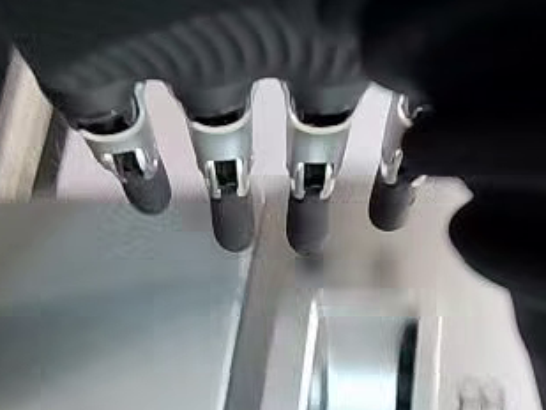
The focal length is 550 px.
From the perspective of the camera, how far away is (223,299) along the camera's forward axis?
0.196 metres

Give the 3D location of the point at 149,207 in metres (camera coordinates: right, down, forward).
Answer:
(-0.036, 0.001, 0.162)

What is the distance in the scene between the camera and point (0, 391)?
21.5 cm

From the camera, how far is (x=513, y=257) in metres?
0.063

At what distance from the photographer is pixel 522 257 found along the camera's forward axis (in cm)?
6.2

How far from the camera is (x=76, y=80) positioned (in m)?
0.094

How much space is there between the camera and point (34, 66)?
0.092 metres

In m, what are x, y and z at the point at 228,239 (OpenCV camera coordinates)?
(-0.014, 0.011, 0.172)

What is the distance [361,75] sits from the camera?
89 mm

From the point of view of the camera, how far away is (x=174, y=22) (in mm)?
81

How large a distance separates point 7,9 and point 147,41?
18 mm

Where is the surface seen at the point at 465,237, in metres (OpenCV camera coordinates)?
(0.025, 0.004, 0.072)

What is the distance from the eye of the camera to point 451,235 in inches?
3.00
